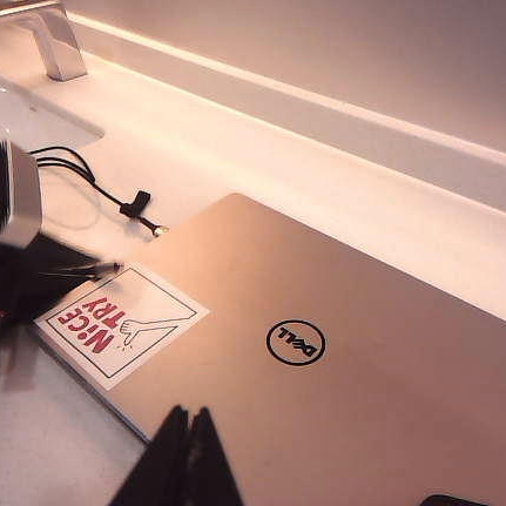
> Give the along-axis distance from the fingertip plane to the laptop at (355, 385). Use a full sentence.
The forward offset of the laptop at (355, 385) from the gripper's fingertips along the tool axis is 172mm.
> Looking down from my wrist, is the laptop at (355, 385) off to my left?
nope
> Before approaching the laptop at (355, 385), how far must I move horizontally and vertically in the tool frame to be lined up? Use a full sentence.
The in-plane displacement from the gripper axis to the laptop at (355, 385) amounts to 76mm right and 181mm down.
